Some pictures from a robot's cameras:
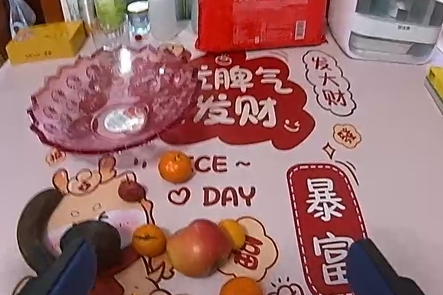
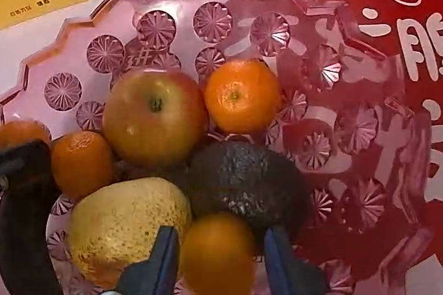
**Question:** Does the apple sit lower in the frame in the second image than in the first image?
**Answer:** no

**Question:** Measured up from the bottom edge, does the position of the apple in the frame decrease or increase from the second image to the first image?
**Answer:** decrease

